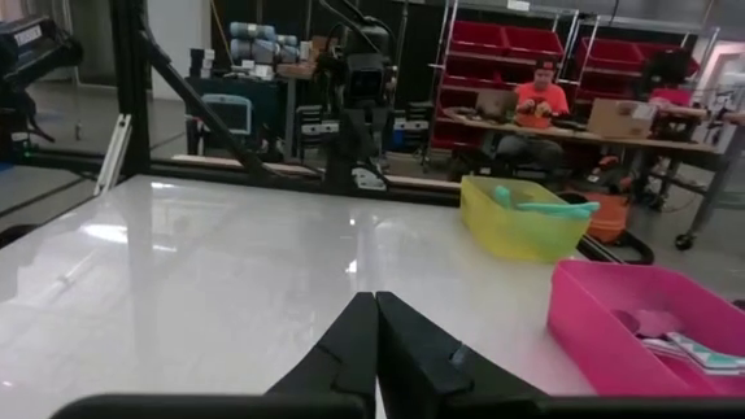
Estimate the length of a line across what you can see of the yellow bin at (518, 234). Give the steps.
Real span ≈ 17.8 cm
Edge pixels: (460, 213), (587, 228)
Span in the image = √((587 - 460)² + (228 - 213)²) = 128 px
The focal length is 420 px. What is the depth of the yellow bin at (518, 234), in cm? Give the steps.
Depth = focal length × real span / span in the image = 420 × 17.8 / 128 = 58.4 cm
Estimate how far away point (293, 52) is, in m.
2.95
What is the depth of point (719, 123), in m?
2.92
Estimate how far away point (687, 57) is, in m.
3.59
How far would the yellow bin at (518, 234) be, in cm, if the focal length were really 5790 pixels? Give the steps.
Depth = focal length × real span / span in the image = 5790 × 17.8 / 128 = 805.2 cm
